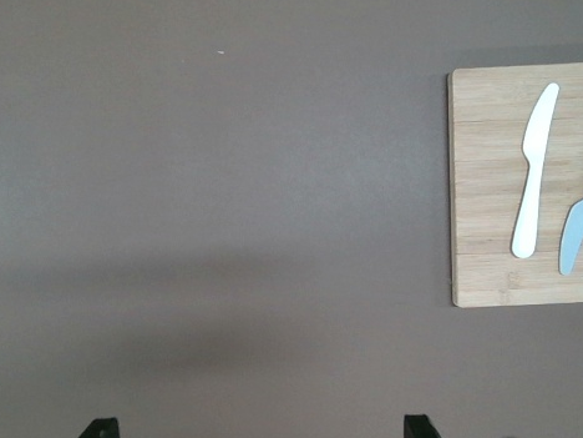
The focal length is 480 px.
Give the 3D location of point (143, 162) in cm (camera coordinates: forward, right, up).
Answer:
(49.9, -15.1, 5.7)

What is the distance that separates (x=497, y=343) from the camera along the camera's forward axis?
498 millimetres

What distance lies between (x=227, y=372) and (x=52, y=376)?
0.615 feet

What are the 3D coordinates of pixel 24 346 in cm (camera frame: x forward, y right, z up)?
(50.4, -28.5, -13.5)

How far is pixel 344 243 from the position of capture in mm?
498

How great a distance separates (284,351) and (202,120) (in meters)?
0.25

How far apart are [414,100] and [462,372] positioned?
0.29 meters

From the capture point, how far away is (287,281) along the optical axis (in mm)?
499

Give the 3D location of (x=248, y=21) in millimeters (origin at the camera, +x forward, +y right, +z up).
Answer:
(495, -43, 197)

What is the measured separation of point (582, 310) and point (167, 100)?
1.583ft

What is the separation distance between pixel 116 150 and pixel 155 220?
8.1 centimetres

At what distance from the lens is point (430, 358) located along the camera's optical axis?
0.50m

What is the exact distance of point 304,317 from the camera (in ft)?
1.64

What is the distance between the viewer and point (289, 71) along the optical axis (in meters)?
0.50

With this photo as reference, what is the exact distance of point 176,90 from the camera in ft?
1.63

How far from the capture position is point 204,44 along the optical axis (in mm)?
496

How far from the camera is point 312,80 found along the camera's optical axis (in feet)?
1.63

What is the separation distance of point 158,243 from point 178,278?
0.04 metres
